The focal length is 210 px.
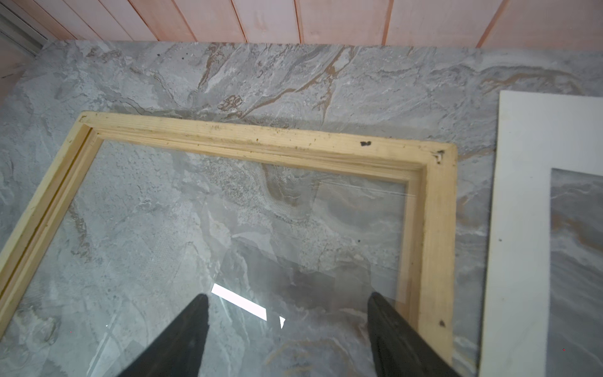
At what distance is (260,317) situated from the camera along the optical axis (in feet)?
0.441

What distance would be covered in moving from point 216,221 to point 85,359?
0.133m

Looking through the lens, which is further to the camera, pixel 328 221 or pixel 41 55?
pixel 41 55

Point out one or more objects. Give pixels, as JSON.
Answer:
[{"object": "glass pane", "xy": [195, 212]}]

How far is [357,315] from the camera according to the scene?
0.399 ft

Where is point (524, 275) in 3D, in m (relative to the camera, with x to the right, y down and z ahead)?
(0.124, 0.044, 0.109)

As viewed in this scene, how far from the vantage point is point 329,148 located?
138mm

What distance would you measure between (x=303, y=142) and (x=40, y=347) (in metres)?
0.257

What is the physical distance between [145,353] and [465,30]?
0.251 metres

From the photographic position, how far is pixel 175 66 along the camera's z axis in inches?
9.39

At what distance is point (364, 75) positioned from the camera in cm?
17.3

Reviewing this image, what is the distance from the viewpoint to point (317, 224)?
0.144 metres

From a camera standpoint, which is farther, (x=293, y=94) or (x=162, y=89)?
(x=162, y=89)

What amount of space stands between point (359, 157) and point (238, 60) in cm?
16.2

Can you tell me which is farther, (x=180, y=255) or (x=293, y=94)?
(x=293, y=94)

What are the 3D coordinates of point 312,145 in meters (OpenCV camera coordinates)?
(0.017, -0.025, 0.142)

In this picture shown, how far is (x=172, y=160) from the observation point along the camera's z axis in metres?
0.195

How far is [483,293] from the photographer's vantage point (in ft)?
0.366
